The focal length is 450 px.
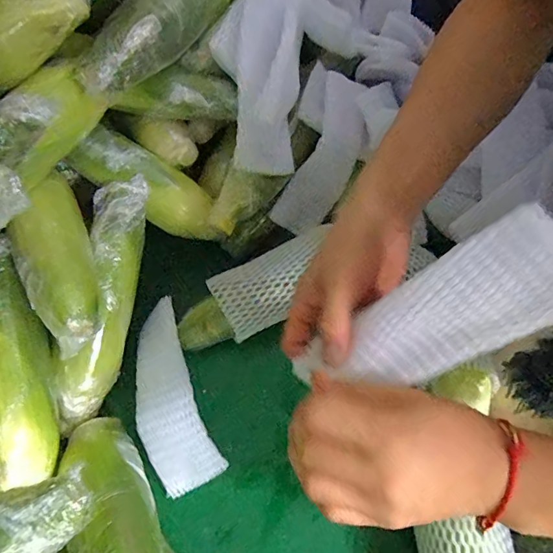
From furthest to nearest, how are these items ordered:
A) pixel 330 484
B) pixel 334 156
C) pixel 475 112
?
pixel 334 156
pixel 475 112
pixel 330 484

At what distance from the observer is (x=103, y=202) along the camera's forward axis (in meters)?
0.430

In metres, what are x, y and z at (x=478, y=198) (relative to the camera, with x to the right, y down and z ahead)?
(0.205, -0.079, 0.454)

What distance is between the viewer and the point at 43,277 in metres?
0.349

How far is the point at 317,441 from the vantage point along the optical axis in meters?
0.242

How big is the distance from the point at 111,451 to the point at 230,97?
0.346 m

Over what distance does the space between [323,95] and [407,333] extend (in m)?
0.295

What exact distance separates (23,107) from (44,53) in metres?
0.083

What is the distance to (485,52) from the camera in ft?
1.099

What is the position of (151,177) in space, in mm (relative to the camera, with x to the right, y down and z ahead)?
(-128, -101, 458)

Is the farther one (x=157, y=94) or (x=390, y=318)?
(x=157, y=94)

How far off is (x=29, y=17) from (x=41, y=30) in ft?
0.037

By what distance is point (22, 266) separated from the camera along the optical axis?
36.0 cm

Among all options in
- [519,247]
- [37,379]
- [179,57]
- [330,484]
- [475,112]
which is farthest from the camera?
[179,57]

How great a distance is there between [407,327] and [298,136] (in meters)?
0.273

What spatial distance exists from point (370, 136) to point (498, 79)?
0.157 metres

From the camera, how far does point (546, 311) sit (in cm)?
21.2

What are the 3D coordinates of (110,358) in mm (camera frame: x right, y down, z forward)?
(-158, 78, 425)

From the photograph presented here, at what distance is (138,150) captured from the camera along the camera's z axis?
456 mm

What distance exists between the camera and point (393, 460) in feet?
0.744

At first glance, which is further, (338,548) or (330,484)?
(338,548)

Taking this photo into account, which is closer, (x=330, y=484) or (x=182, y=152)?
(x=330, y=484)

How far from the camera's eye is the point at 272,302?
0.450m
